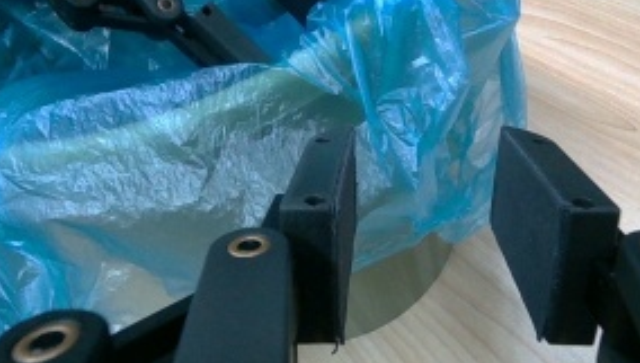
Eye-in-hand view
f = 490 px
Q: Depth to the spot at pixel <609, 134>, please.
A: 302 mm
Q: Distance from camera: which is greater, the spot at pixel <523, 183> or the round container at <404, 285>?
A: the round container at <404, 285>
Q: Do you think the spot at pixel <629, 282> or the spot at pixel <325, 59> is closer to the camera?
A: the spot at pixel <629, 282>
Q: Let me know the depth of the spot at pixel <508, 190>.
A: 94 mm
